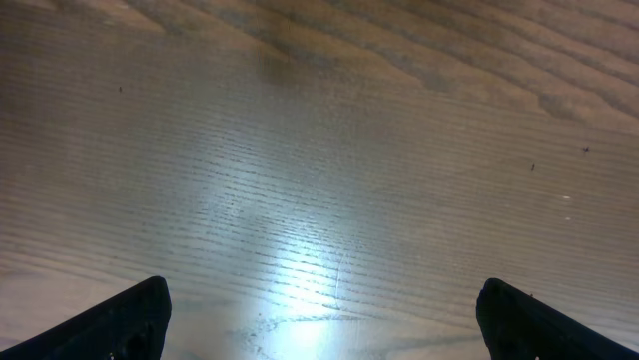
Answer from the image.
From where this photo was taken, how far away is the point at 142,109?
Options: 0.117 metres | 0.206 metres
0.206 metres
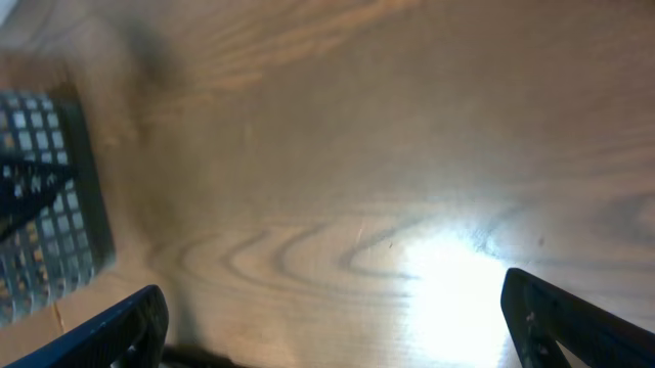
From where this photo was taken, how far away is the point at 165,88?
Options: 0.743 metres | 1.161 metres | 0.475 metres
0.475 metres
